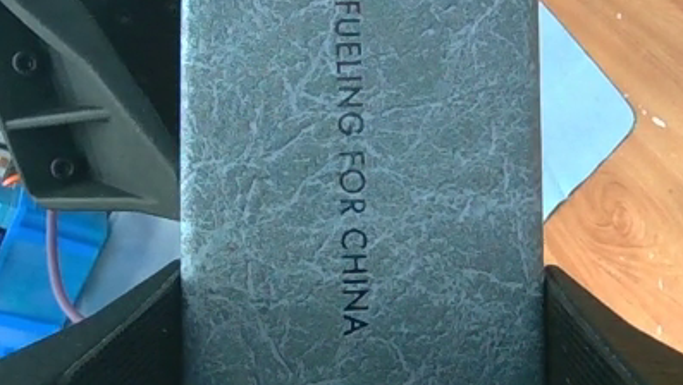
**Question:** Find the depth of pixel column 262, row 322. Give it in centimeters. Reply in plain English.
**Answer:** Pixel column 262, row 322 lies at roughly 13.0 centimeters from the camera.

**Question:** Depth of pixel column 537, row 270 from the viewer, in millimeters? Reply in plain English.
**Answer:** The z-distance from the camera to pixel column 537, row 270 is 131 millimeters.

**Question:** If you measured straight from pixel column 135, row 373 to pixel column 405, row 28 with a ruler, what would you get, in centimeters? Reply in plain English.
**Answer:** distance from pixel column 135, row 373 to pixel column 405, row 28 is roughly 7.3 centimeters

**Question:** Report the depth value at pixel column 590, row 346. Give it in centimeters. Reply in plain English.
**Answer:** Relative to the camera, pixel column 590, row 346 sits at a depth of 10.1 centimeters.

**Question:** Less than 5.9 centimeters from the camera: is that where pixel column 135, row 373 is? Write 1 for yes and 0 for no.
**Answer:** 0

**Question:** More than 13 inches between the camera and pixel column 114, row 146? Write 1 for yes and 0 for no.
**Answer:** 0

